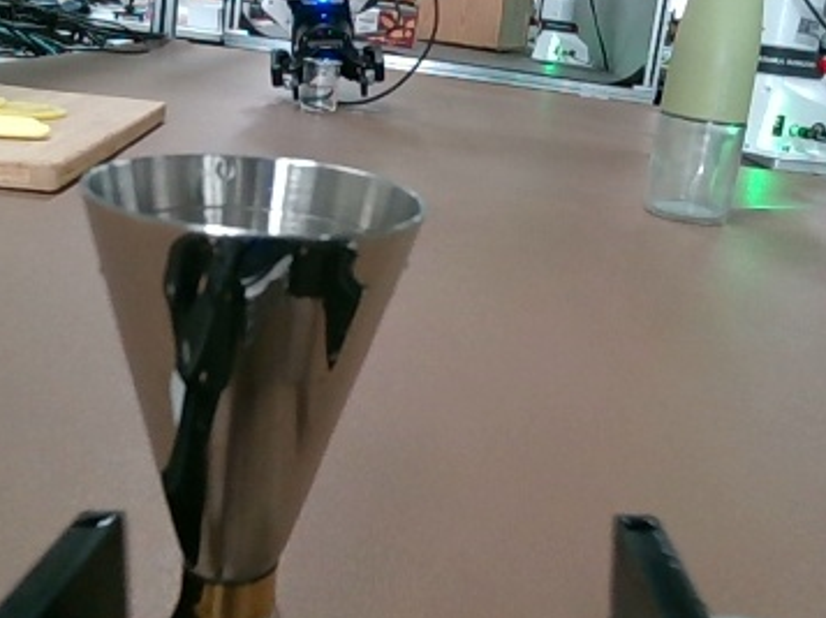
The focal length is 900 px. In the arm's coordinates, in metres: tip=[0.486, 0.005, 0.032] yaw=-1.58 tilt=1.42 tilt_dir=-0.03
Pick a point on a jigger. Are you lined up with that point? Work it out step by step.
Jigger: at (248, 267)
Spot straight below the gripper: below the picture
Error right in the picture ≈ -0.018 m
Error up in the picture ≈ -0.046 m (measured parallel to the ground, though from here the point appears above the landing spot)
Picture right, in the arm's axes = (cos(yaw), sin(yaw)) = (cos(-1.58), sin(-1.58)) = (-0.009, -1.000)
Picture up, in the arm's axes = (-sin(yaw), cos(yaw)) = (1.000, -0.009)
Move = error right × picture right + error up × picture up = -0.018 × (-0.009, -1.000) + (-0.046) × (1.000, -0.009) = (-0.046, 0.018) m
Goal = tip + move = (0.486, 0.005) + (-0.046, 0.018) = (0.440, 0.023) m
Length of the move = √((-0.046)² + 0.018²) = 0.049 m
Lined up (within 0.02 m)? 0.049 ≥ 0.02, so no
